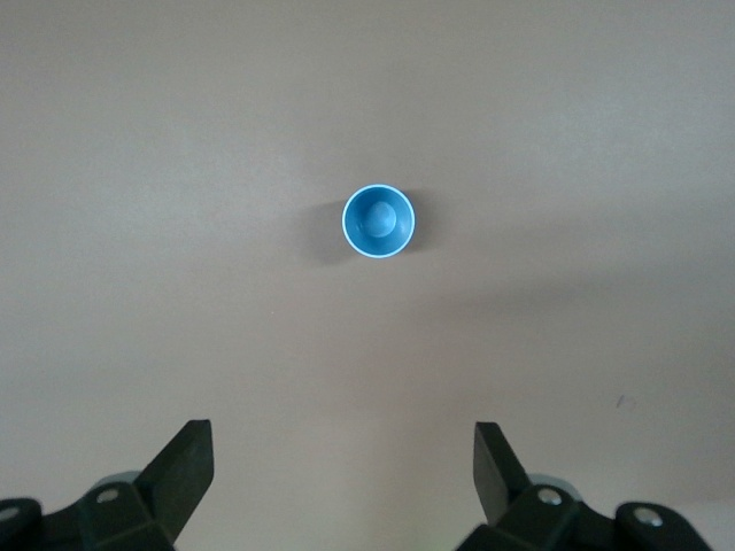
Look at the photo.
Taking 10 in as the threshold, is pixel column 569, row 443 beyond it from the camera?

Yes.

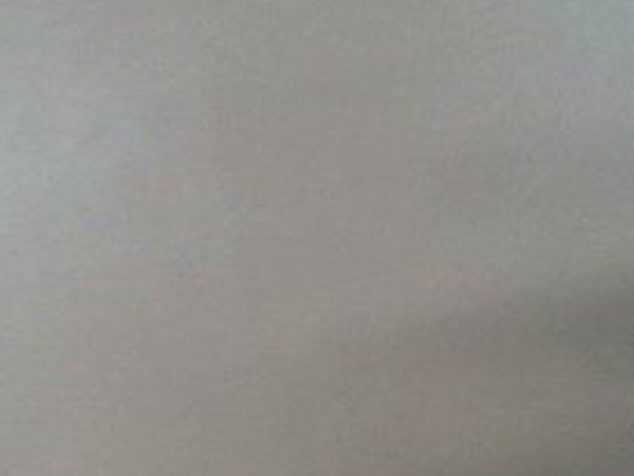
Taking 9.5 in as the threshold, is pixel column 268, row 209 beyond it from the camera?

Yes.

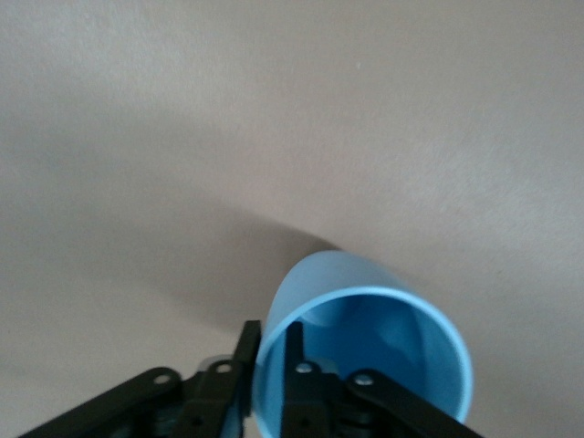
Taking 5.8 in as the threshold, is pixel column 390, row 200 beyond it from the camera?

Yes.

